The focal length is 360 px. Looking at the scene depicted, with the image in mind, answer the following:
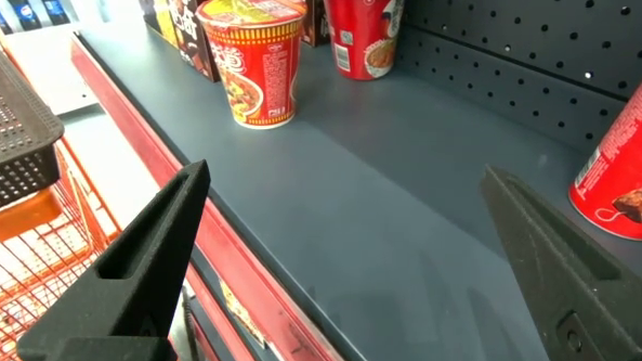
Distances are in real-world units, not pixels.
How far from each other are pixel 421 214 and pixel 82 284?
226 millimetres

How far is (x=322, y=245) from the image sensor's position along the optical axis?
24.7 cm

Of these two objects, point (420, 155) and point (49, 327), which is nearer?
point (49, 327)

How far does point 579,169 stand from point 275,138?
26.7cm

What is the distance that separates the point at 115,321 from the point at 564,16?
1.247ft

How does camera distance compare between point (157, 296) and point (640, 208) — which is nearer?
point (157, 296)

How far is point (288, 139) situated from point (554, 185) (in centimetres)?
23.0

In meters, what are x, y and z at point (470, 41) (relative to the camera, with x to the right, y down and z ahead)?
(0.160, -0.148, 0.378)

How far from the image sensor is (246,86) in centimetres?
31.3

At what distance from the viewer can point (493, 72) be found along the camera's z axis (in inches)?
14.63

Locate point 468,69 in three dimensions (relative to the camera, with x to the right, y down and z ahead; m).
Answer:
(0.163, -0.122, 0.391)

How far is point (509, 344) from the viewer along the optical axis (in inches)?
7.71

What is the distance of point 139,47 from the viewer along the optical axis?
0.481 metres

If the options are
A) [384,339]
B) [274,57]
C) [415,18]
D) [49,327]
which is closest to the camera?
[49,327]

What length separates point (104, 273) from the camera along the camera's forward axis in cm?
7.8

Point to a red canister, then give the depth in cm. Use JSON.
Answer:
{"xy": [627, 152], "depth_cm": 23.6}

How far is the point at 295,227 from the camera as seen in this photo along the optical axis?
0.850ft

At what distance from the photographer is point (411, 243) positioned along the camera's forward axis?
0.803 ft
